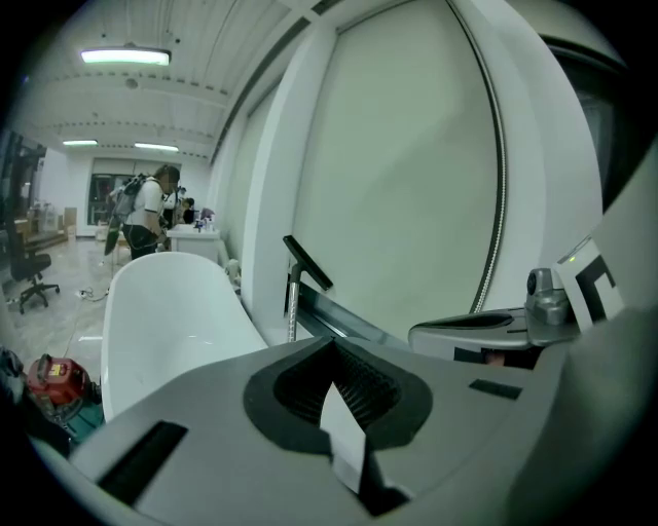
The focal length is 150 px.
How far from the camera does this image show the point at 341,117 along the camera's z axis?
54.2 centimetres

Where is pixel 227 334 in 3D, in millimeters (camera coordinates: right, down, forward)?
(-568, 402, 714)

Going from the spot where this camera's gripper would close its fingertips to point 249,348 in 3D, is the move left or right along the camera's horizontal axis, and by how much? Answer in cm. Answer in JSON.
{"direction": "left", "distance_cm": 35.7}

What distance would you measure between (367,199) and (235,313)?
2.622 feet

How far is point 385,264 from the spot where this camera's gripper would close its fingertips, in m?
0.38

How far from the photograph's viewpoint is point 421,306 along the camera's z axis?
38.2cm

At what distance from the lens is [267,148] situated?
622mm

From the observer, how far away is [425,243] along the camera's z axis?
37.5 centimetres

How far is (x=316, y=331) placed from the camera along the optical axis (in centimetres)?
81.4

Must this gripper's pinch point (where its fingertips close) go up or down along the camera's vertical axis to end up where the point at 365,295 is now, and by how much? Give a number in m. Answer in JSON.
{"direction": "down", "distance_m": 0.059}

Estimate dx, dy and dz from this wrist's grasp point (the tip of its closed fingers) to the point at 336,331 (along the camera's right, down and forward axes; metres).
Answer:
(0.021, 0.337, 0.710)

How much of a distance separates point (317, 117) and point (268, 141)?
290 millimetres

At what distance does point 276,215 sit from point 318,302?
0.61 metres

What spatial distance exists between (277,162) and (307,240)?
40.5cm

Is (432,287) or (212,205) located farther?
(212,205)

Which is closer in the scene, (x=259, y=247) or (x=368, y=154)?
(x=368, y=154)

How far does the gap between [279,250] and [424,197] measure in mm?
662

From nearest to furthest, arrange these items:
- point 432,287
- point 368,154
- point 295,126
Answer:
point 432,287
point 368,154
point 295,126

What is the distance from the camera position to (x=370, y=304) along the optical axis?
488 millimetres

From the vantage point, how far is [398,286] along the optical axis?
16.81 inches

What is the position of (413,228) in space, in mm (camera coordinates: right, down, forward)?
(226, -90, 393)

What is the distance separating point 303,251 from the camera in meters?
0.62

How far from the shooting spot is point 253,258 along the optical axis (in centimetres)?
69.5

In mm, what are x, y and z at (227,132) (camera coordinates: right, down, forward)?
(-2146, -2686, 2293)

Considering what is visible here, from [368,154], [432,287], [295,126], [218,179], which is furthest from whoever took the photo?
[218,179]

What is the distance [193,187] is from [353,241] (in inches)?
234.28

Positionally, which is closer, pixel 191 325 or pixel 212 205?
pixel 191 325
